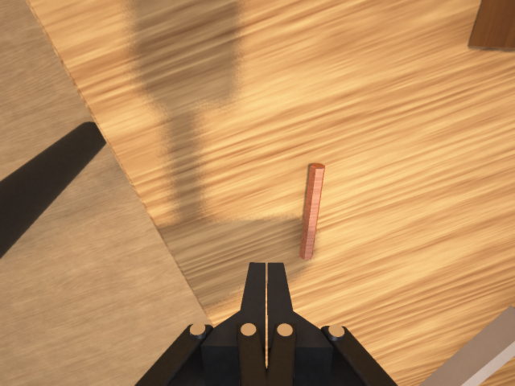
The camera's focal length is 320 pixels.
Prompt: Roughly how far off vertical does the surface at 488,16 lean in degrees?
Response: ~0°

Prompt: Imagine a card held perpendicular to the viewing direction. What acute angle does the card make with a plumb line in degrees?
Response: ~63°

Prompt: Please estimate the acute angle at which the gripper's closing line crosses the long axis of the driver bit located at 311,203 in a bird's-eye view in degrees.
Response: ~87°

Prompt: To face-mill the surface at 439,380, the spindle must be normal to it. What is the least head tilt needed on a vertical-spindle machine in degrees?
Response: ~90°

